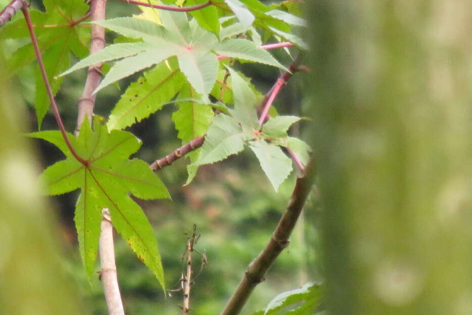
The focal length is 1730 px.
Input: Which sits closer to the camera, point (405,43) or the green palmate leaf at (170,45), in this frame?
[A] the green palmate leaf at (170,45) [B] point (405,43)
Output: [B] point (405,43)
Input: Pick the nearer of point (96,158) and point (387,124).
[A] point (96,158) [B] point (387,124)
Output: [B] point (387,124)
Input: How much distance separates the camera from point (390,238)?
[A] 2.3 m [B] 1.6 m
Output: [B] 1.6 m
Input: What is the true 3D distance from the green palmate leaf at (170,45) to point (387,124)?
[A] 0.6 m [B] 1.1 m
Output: [A] 0.6 m
